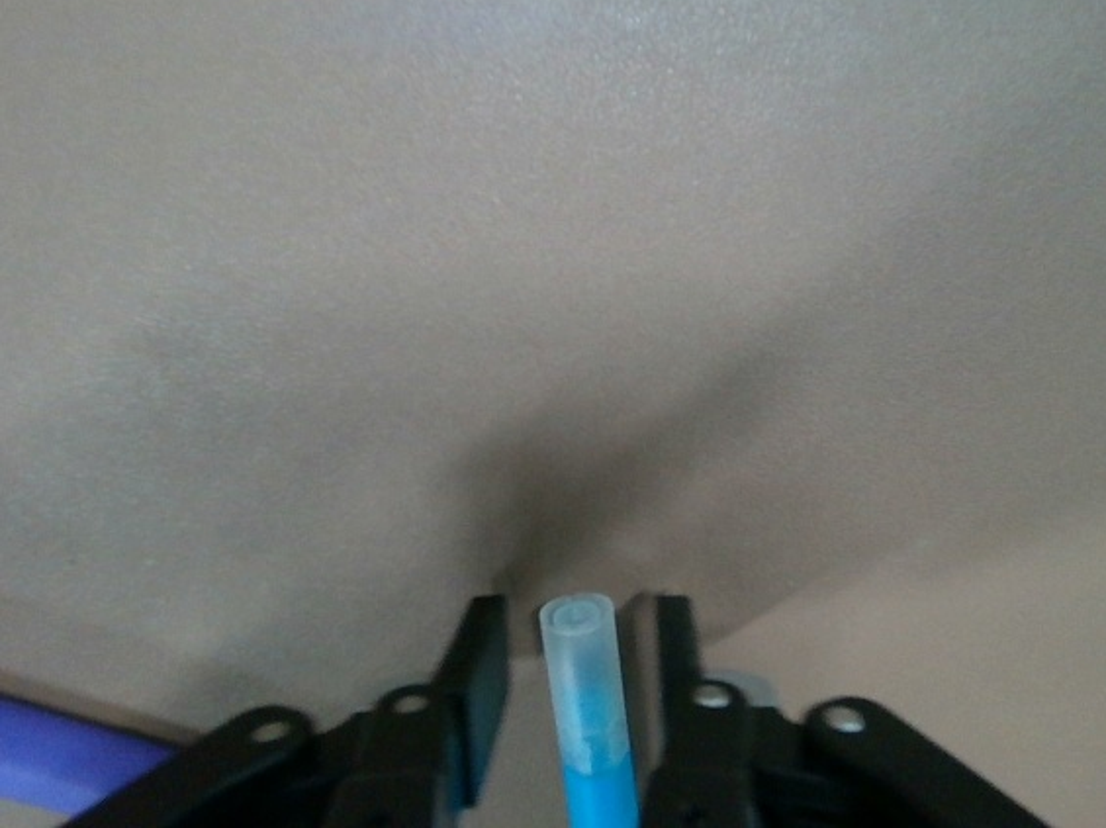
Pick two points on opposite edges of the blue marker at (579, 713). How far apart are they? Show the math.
True size ≈ 1.4 cm
Endpoints: (555, 717), (623, 708)
Size in the image = sqrt((623 - 555)^2 + (717 - 708)^2) = 69 px
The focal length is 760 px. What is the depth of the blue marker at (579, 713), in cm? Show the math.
Distance from the camera = focal length * true size / size in the image = 760 * 1.4 / 69 = 15.4 cm
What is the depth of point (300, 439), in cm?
14.8
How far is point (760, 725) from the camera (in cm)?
11.6
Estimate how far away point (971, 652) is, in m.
0.171
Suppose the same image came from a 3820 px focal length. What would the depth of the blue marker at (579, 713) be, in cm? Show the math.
Distance from the camera = focal length * true size / size in the image = 3820 * 1.4 / 69 = 77.5 cm
